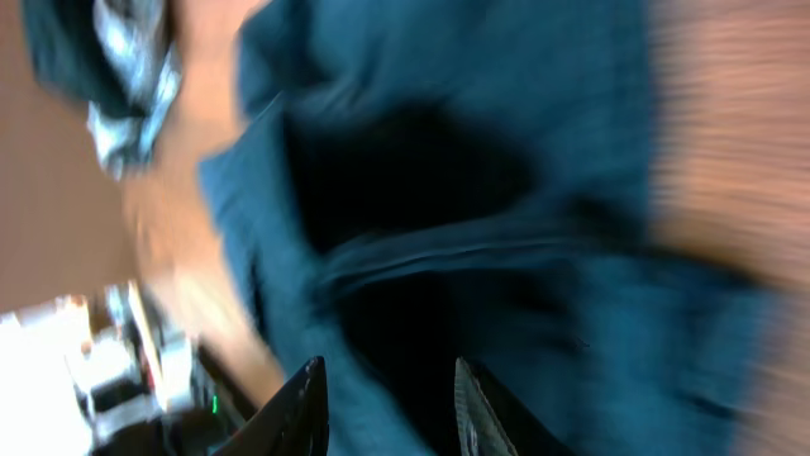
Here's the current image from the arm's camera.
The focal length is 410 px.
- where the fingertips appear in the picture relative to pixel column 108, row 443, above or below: Above.
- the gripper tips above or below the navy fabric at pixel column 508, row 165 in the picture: Below.
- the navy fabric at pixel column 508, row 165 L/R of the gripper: Right.
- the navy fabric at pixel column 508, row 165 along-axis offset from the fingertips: 82 millimeters.
